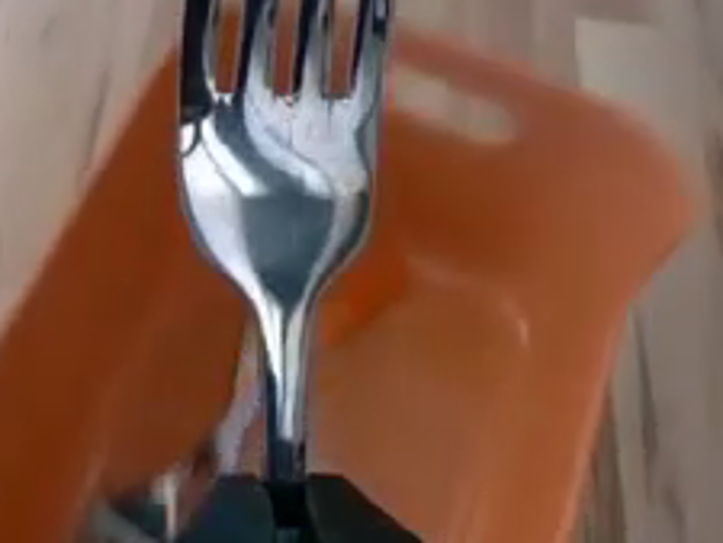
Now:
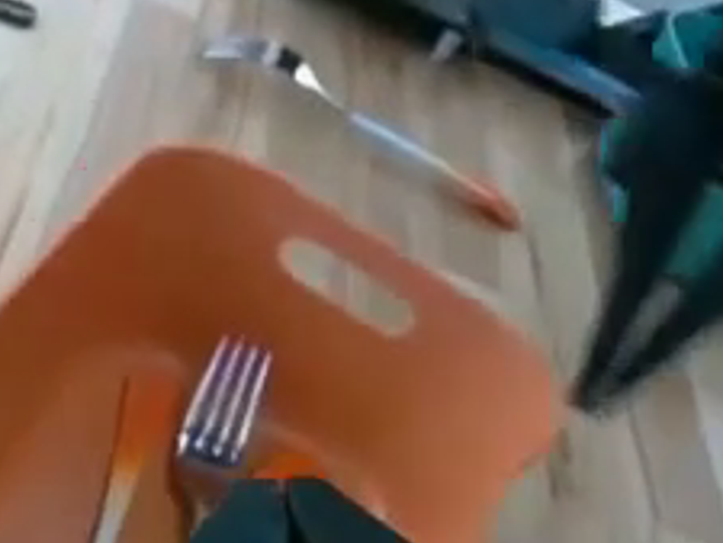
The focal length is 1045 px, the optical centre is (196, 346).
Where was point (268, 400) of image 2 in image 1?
[379, 232]
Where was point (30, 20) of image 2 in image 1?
out of view
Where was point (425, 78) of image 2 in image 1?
out of view
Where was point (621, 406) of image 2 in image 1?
out of view
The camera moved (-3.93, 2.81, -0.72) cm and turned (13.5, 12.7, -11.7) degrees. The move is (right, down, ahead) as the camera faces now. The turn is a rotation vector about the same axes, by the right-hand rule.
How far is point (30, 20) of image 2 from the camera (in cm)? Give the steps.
Same point in image 1: out of view, so can't triangulate
Estimated depth ≈ 45.5 cm
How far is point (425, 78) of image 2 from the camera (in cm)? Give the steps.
Same point in image 1: out of view, so can't triangulate
Estimated depth ≈ 55.8 cm
